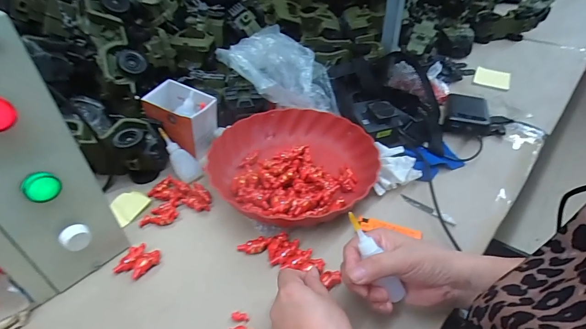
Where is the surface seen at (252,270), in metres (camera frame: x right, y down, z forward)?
(-0.049, 0.128, 0.395)

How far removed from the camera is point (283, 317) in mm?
280

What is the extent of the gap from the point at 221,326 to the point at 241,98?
0.380 meters

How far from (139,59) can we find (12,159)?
325mm

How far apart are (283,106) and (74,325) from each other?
1.400ft

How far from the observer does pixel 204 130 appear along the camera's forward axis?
52.1 cm

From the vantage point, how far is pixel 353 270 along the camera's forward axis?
0.297m

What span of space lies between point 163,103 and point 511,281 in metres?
0.533

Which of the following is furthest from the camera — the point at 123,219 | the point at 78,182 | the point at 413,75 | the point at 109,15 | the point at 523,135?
the point at 413,75

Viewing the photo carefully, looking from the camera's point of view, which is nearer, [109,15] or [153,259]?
[153,259]

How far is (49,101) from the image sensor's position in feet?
0.928

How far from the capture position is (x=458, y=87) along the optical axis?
2.584 ft

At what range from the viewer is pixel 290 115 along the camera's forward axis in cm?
57.6

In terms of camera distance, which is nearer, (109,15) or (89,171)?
(89,171)

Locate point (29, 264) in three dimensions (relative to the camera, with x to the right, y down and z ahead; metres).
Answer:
(-0.266, 0.101, 0.329)

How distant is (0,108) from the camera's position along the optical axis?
0.252m

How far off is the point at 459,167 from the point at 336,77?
0.883ft

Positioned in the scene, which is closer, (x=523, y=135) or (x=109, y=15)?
(x=109, y=15)

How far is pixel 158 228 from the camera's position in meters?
0.442

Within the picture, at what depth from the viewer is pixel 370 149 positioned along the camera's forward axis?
1.619ft

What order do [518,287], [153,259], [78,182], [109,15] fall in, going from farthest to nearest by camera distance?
[109,15], [153,259], [78,182], [518,287]

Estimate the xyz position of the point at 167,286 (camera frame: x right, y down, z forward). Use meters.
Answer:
(-0.146, 0.142, 0.379)
